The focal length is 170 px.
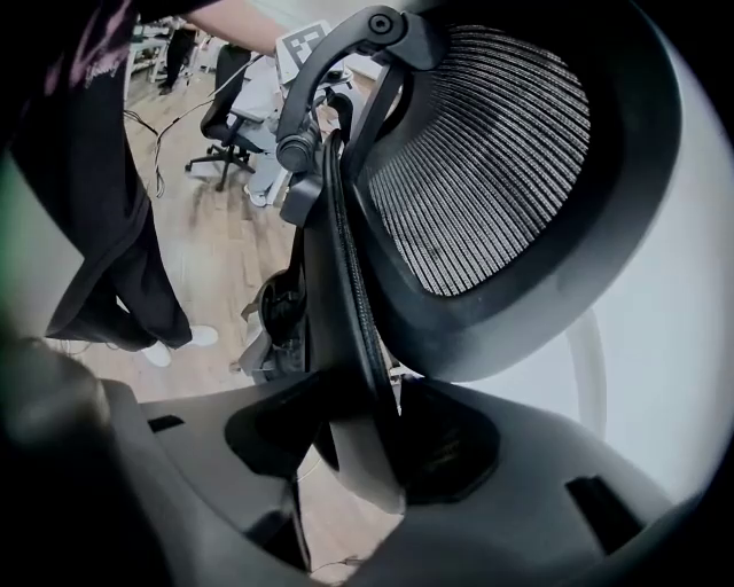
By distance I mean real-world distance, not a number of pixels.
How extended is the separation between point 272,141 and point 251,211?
1.798 ft

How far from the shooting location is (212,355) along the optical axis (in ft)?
2.144

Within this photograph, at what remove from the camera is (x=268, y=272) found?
1.069 metres

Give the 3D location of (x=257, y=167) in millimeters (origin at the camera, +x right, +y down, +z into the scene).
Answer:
(-839, -939, 1012)

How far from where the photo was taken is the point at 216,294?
780 millimetres

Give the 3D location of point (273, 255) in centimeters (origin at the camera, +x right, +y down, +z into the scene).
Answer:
(-68.3, -26.5, 114.4)

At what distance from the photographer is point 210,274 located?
0.791 meters

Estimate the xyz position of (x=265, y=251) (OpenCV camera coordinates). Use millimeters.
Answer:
(-730, -286, 1109)

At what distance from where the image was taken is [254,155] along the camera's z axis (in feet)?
4.379

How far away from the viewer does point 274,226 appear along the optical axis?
4.105ft

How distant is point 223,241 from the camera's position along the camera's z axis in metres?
0.910

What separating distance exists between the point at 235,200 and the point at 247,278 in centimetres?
71.2

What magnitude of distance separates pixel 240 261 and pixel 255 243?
0.637 ft

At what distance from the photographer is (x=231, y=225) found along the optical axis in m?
0.985

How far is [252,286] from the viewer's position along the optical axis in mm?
954
